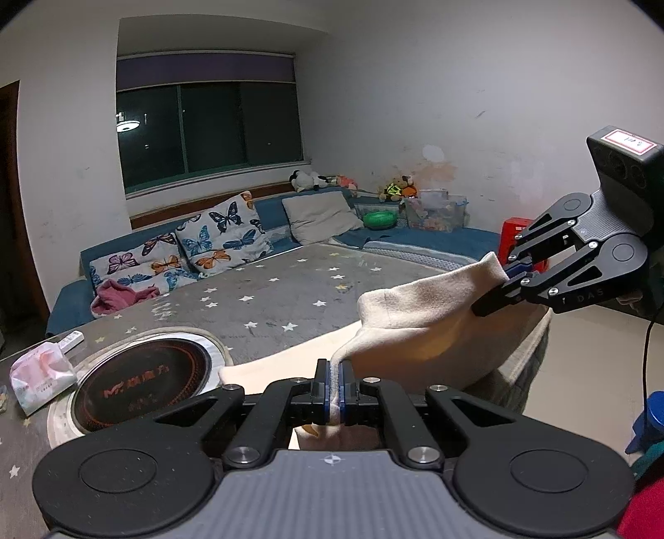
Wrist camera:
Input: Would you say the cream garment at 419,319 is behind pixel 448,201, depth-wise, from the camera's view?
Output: No.
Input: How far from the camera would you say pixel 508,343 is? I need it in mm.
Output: That's 267mm.
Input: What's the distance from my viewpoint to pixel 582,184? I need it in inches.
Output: Close to 56.1in.
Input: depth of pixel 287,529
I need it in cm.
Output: 3.9cm or so.
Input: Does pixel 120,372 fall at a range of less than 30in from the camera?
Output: Yes.
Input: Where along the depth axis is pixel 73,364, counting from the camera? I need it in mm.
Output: 398mm, roughly.
